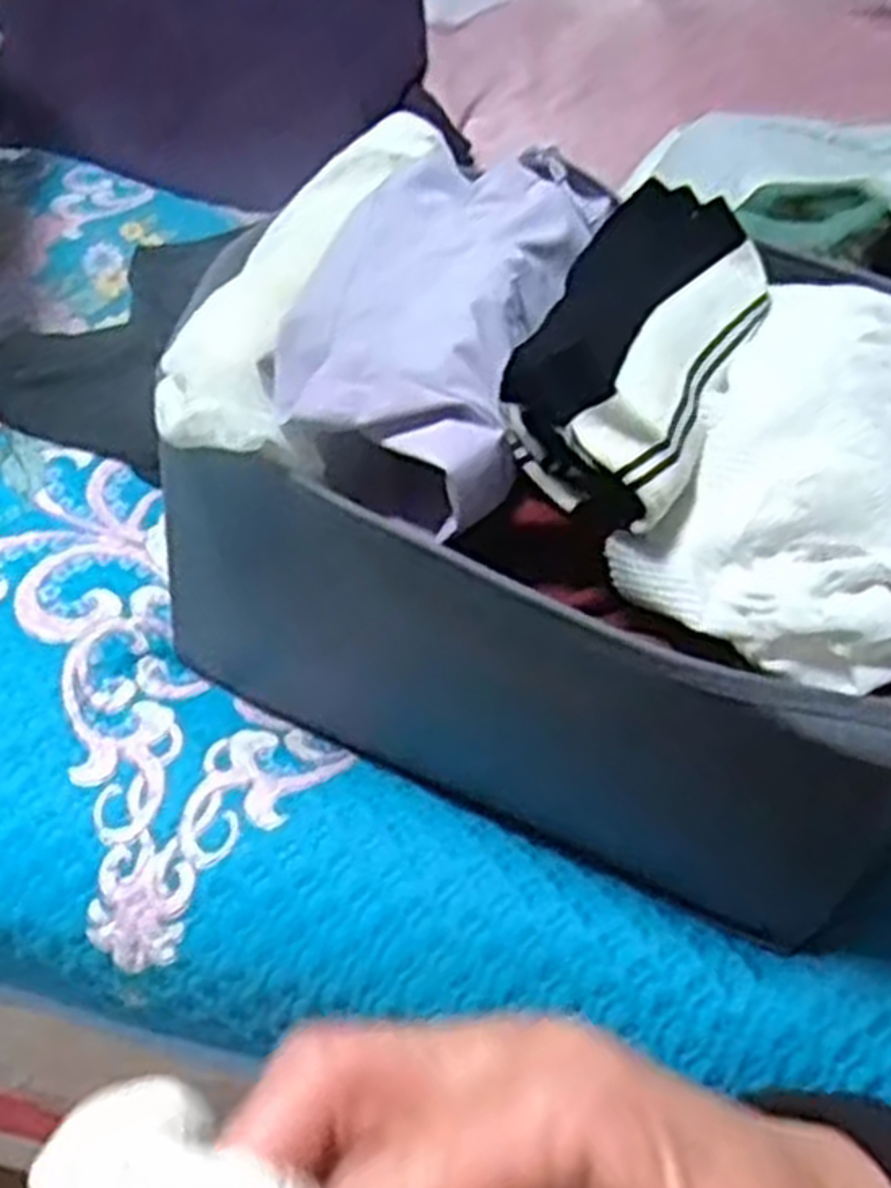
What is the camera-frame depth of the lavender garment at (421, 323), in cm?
57.8
